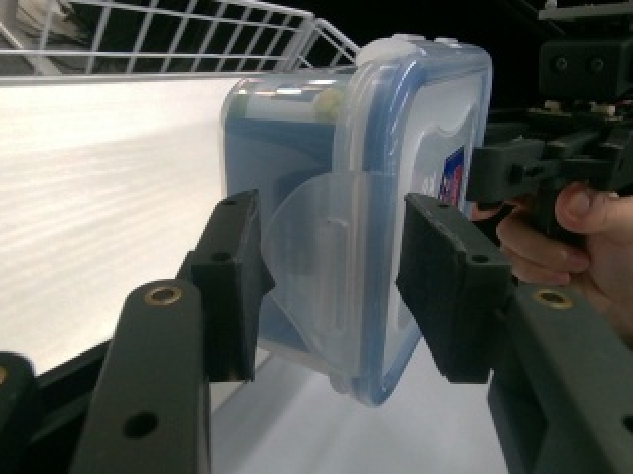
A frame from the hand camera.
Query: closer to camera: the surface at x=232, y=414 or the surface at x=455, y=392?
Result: the surface at x=232, y=414
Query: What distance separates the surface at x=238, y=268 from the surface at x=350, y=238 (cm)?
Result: 4.7 cm
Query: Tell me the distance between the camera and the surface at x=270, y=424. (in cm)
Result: 36.6 cm
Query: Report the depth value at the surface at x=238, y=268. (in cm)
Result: 8.3 cm
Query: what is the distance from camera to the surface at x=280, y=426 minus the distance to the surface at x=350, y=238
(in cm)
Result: 24.8 cm
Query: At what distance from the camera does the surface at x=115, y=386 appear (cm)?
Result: 5.6 cm
